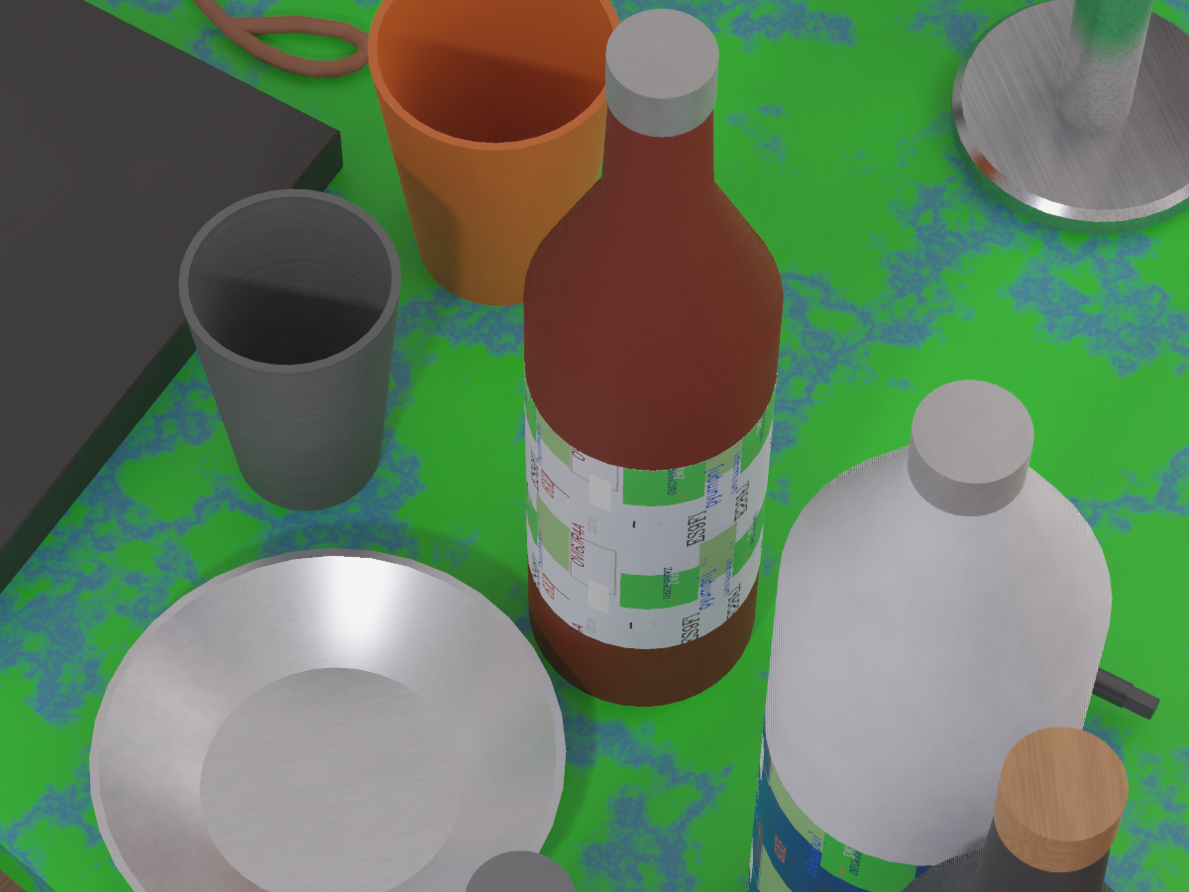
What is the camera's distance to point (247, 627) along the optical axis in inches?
47.97

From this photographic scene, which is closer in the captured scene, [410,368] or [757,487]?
[757,487]

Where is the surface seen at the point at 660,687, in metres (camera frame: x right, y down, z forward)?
(0.022, 0.079, 1.210)

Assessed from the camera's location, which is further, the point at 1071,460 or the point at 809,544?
the point at 1071,460

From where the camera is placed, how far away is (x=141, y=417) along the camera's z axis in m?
1.276

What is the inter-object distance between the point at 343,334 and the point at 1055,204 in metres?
0.260

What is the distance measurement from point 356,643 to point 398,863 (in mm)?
80

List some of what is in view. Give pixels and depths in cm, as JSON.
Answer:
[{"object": "bottle", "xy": [920, 649], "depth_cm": 94.3}]

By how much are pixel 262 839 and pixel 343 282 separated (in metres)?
0.186

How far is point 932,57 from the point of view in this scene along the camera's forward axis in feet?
4.468

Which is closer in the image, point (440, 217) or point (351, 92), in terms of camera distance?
point (440, 217)

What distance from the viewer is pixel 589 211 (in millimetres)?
1044

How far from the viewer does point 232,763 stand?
120.4cm

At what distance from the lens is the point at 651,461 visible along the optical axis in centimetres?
108.8

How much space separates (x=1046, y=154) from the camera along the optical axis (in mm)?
1322

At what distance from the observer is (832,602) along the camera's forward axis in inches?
37.58

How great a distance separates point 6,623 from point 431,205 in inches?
7.86

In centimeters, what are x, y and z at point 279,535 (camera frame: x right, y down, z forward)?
(-10.6, 3.0, 125.4)
